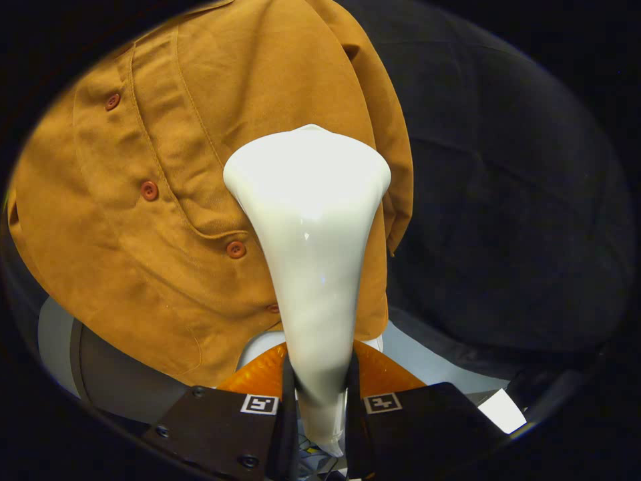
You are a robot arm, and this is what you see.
### Looking at this photo, what's the depth of the point at (216, 212)?
[A] 0.097 metres
[B] 0.206 metres
[C] 0.141 metres
[C]

### Need depth of the point at (475, 265) from the camera.
[A] 0.467 metres
[B] 0.258 metres
[A]

### Estimate the camera's range to the mustard-brown shirt at (170, 200).
[A] 0.087 metres
[B] 0.126 metres
[B]

### depth of the point at (263, 102)
[A] 0.125 metres
[B] 0.033 metres
[C] 0.241 metres
[D] 0.064 metres
[A]

### Quick one: depth of the white garment steamer at (310, 254)?
[A] 0.408 metres
[B] 0.163 metres
[C] 0.103 metres
[D] 0.258 metres
[C]

### Going by depth from the camera, is the point at (242, 143) the nearer one relative to the point at (242, 307)?
[A] Yes
[B] No
[A]

